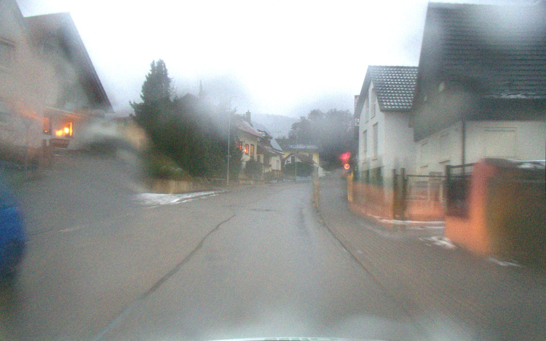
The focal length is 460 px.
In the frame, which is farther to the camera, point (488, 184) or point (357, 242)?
point (357, 242)

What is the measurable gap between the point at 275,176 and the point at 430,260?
183 ft

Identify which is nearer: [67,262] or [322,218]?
[67,262]

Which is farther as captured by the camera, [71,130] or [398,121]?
[71,130]

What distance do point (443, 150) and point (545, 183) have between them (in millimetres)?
12585

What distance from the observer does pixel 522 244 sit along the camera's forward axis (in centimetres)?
812

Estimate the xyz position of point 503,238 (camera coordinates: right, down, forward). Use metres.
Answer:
(3.99, 1.19, 8.10)

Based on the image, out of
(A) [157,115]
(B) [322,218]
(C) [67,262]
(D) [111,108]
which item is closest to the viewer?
(C) [67,262]

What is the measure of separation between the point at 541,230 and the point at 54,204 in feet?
47.8

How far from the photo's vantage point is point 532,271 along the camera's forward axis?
22.2 ft

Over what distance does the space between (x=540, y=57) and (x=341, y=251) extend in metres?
15.2

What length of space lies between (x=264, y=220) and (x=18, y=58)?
52.7 ft

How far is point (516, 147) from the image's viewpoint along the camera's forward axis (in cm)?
1779

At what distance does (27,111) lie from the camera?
20.4m

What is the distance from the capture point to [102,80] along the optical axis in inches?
1537

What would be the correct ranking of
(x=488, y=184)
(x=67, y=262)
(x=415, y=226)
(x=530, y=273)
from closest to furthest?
(x=530, y=273), (x=67, y=262), (x=488, y=184), (x=415, y=226)

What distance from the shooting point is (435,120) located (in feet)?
70.5

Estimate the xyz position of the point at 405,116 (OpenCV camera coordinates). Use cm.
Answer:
(781, -296, 2806)

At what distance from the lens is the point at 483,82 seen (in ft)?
59.7

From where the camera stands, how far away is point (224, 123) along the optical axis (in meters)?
44.7

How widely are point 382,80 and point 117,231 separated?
75.7 ft

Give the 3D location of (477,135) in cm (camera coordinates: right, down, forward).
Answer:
(781, -120, 1789)

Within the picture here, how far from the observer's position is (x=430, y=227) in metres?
12.1
